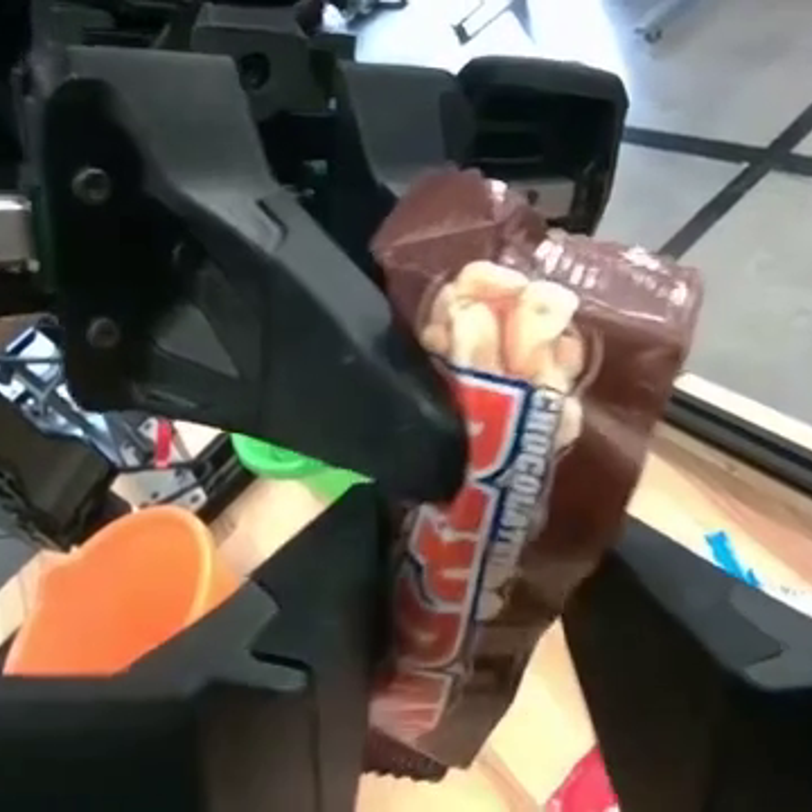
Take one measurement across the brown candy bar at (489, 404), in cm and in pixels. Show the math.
Real size ≈ 6.5 cm
Edge pixels: (372, 718), (554, 232)
Apparent size = √((554 − 372)² + (718 − 232)²) = 519 px
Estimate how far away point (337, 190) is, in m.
0.136
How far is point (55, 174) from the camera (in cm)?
10.4
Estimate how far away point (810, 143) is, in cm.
185.5
